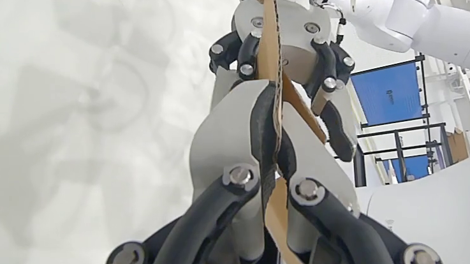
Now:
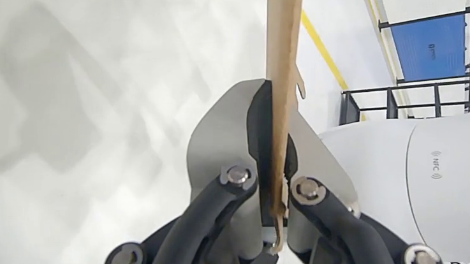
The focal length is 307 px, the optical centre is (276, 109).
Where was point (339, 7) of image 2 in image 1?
hidden
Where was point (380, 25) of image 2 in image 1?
hidden
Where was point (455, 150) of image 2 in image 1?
[405, 217]
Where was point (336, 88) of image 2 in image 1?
hidden
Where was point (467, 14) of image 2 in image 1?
[417, 62]
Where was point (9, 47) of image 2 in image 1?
[39, 198]
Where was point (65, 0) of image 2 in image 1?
[78, 147]
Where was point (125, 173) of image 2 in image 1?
out of view
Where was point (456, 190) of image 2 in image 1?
hidden
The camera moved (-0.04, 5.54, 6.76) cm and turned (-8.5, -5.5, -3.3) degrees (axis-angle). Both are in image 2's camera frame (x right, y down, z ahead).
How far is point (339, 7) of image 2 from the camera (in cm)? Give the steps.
Same point in image 1: hidden, so can't triangulate
Depth ≈ 269.4 cm
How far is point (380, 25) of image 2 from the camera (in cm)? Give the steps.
Same point in image 1: hidden, so can't triangulate
Depth ≈ 370.3 cm
